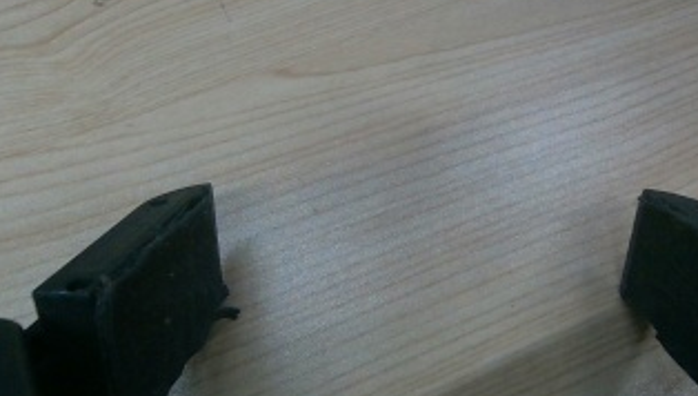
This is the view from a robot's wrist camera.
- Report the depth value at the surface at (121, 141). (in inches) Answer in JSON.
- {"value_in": 8.0}
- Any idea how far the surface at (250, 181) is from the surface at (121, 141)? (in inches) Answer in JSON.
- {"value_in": 2.5}
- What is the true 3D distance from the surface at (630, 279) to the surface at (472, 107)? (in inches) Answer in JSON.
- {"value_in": 4.1}
